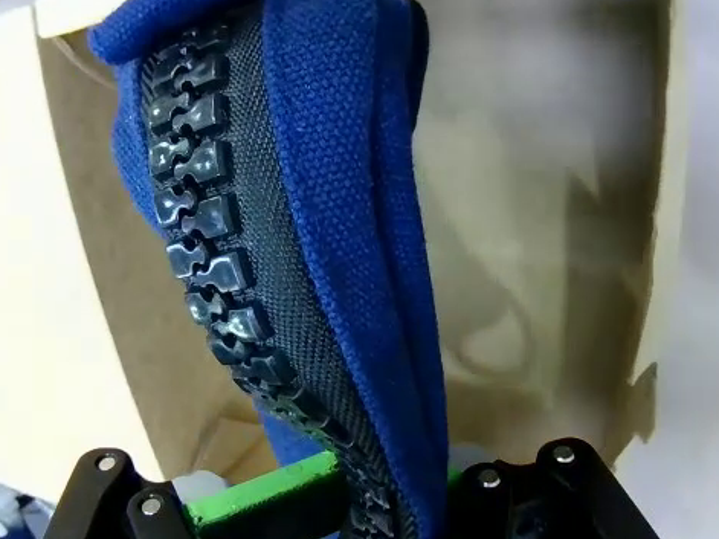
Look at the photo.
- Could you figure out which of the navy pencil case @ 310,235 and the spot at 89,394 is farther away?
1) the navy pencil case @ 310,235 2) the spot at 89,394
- 2
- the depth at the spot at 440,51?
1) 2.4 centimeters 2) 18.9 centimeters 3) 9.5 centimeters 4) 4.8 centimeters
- 2
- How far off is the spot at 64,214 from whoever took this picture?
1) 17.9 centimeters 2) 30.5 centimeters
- 1
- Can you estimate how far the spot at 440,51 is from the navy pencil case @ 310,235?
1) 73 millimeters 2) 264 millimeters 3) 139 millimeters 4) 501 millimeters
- 3
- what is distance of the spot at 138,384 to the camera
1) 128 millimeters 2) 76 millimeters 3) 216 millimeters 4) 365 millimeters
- 3
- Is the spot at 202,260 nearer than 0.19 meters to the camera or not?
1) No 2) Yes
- 2
